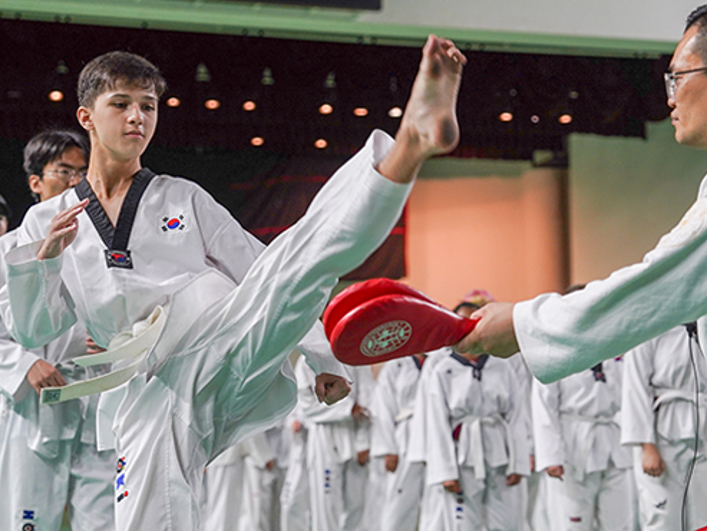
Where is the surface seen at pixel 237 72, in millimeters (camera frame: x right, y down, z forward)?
(-877, -1457, 8630)

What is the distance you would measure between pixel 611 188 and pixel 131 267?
1004 centimetres

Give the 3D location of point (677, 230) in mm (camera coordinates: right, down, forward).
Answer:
(571, -62, 2005)

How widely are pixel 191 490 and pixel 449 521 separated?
3.92m

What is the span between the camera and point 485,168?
13.9 meters

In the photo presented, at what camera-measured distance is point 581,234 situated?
42.7ft

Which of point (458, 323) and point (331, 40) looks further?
point (331, 40)

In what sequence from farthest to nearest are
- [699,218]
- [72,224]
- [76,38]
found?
[76,38] → [72,224] → [699,218]

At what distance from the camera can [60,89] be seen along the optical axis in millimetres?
8312

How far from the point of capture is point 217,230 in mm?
3203

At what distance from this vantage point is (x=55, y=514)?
12.3 ft

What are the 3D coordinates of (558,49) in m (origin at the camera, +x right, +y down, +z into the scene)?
(1.46, -1.54, 8.12)

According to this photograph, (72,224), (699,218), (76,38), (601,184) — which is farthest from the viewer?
(601,184)

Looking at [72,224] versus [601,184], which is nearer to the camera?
[72,224]

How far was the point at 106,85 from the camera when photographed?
318cm

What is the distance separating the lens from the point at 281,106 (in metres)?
8.90

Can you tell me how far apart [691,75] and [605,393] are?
460 centimetres

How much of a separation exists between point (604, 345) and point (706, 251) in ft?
0.78

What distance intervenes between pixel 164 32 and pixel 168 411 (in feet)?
19.4

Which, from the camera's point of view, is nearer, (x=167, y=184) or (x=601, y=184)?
(x=167, y=184)

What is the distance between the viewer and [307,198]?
9561 mm

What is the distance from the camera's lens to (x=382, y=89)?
8.82 metres

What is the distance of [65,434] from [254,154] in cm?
610
